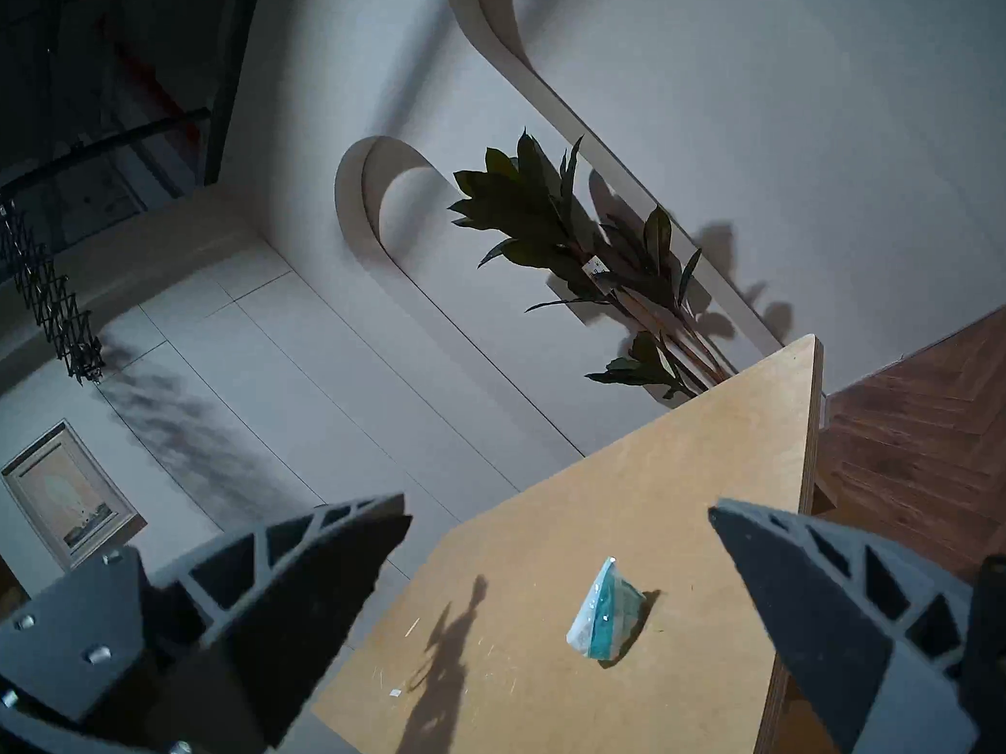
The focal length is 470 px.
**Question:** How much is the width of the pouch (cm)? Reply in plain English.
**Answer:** The pouch: about 5.4 centimetres.

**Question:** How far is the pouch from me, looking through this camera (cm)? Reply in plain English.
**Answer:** Looks like 39.3 centimetres.

